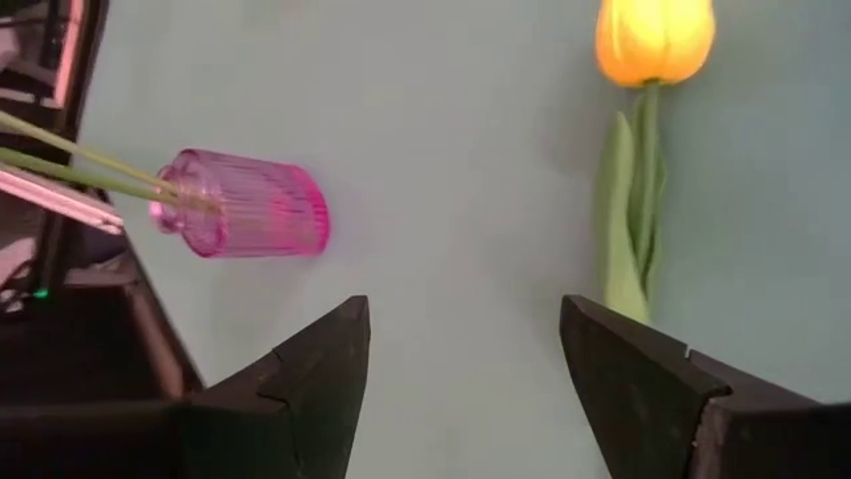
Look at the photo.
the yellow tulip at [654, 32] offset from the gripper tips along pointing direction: 4.7 centimetres
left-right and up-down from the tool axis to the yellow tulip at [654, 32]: 5.6 centimetres to the right, 6.8 centimetres up
